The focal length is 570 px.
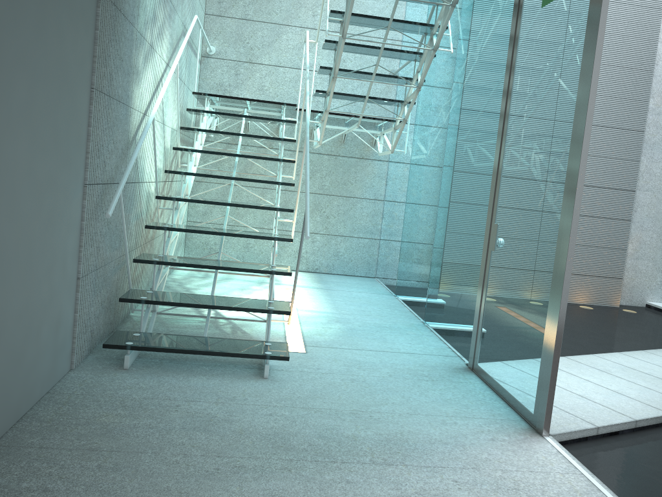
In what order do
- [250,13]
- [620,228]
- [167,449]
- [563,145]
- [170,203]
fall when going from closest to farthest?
[167,449], [563,145], [170,203], [250,13], [620,228]

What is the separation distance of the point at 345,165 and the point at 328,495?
14.3ft

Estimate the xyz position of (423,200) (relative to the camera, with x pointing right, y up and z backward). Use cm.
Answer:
(71, 21, -443)

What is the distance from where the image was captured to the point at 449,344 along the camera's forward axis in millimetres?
3523

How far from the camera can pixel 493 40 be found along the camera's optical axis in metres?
3.28

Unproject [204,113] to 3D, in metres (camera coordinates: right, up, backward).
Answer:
(-0.96, 0.88, -4.37)

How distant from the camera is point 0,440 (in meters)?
1.82

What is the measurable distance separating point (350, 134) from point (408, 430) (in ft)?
13.0

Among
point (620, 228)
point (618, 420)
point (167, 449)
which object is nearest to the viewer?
point (167, 449)

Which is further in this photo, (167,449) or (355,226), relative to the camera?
(355,226)

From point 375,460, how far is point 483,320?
1.29 metres

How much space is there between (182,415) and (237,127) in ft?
12.9

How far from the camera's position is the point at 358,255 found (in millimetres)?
5921

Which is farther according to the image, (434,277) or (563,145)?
(434,277)

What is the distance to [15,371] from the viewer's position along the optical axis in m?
1.91

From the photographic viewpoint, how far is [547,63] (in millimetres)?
2591

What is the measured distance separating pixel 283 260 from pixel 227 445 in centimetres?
391

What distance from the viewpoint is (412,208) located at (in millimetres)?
4739

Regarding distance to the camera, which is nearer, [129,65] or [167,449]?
[167,449]

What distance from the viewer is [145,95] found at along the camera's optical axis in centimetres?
335

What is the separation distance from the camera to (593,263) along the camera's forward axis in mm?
6036

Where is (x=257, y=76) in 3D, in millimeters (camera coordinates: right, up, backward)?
(-724, 1503, -5650)

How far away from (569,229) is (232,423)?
1.49 metres
